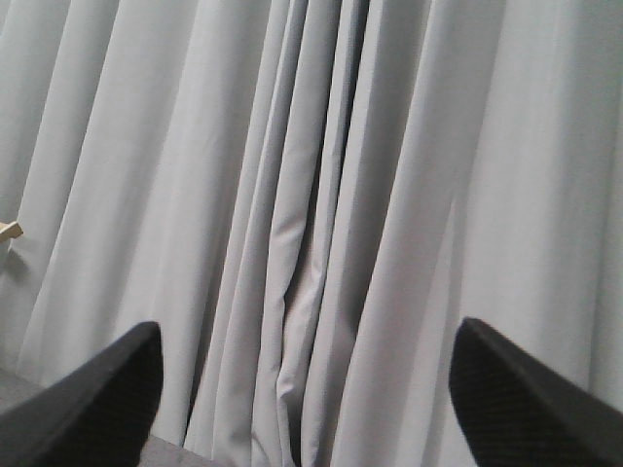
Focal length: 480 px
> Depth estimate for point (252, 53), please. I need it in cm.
77.7 centimetres
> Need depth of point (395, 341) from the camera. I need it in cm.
61.1 centimetres
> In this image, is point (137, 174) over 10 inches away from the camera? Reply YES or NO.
YES
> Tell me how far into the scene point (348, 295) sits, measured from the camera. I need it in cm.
62.4 centimetres
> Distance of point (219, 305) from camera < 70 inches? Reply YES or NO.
YES
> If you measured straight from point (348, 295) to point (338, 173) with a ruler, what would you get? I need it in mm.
166 millimetres
